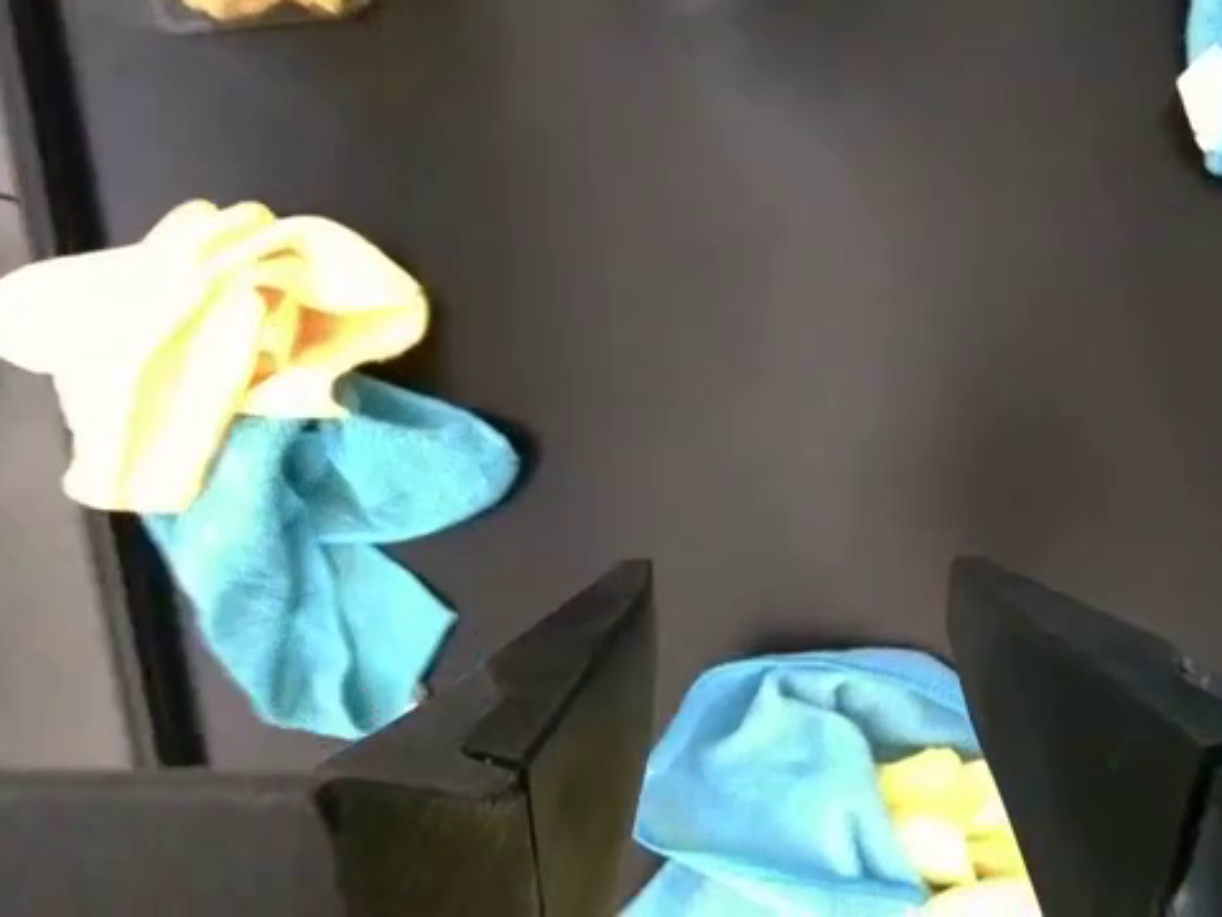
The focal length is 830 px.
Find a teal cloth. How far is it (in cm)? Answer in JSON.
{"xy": [327, 625], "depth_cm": 39.0}
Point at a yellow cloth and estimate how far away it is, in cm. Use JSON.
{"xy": [197, 327], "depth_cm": 35.2}
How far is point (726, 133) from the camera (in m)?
0.341
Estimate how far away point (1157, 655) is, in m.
0.075
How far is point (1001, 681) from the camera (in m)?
0.087
